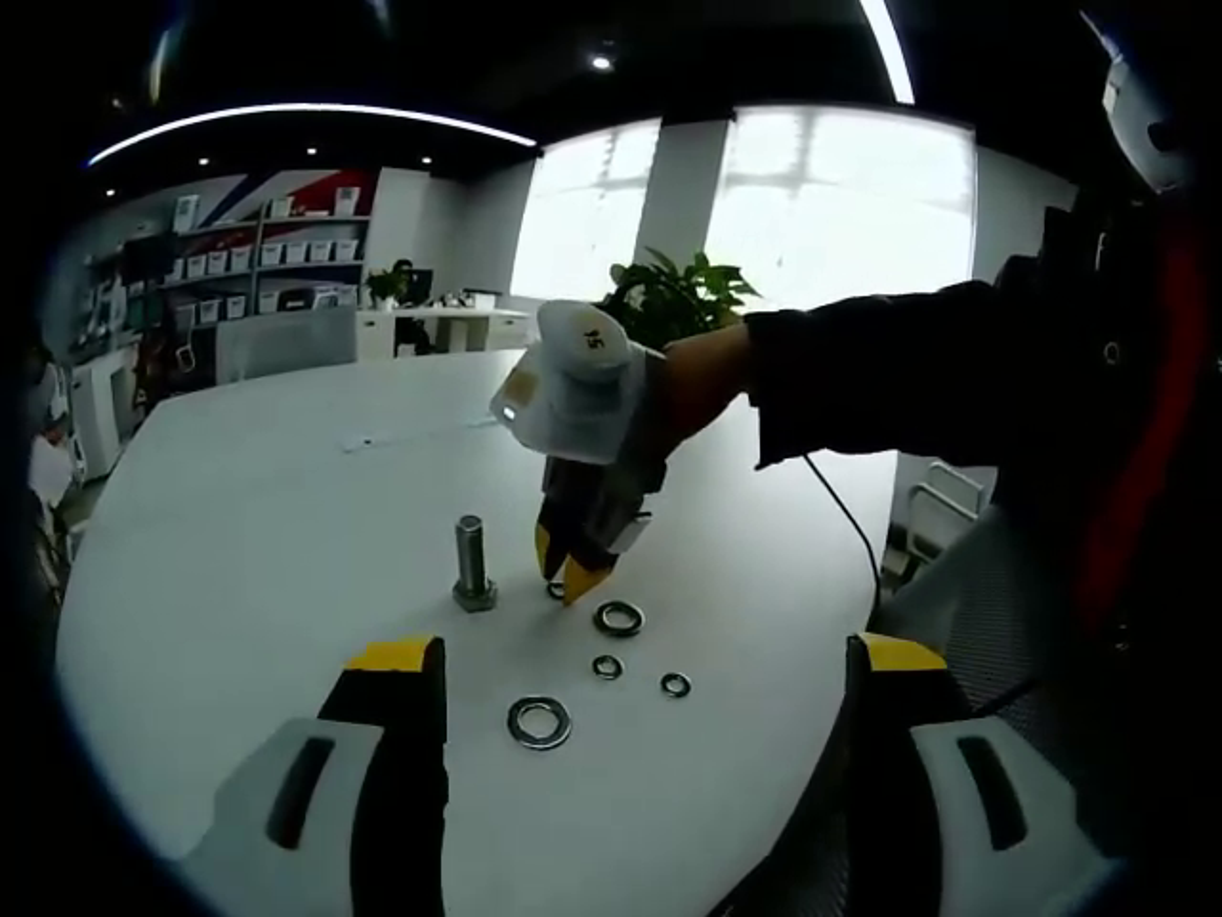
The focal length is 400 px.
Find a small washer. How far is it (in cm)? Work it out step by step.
Position in the image: (613, 606)
Opposite edges: (594, 618), (644, 618)
Size in pixels = 644 - 594 = 50 px
Actual size ≈ 3.6 cm
Depth = focal length · actual size / size in pixels = 400 · 3.6 / 50 = 28.8 cm
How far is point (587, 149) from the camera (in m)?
3.055
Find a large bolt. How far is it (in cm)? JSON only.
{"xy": [472, 591], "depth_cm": 25.3}
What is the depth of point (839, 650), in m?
0.270
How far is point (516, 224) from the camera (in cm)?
384.2
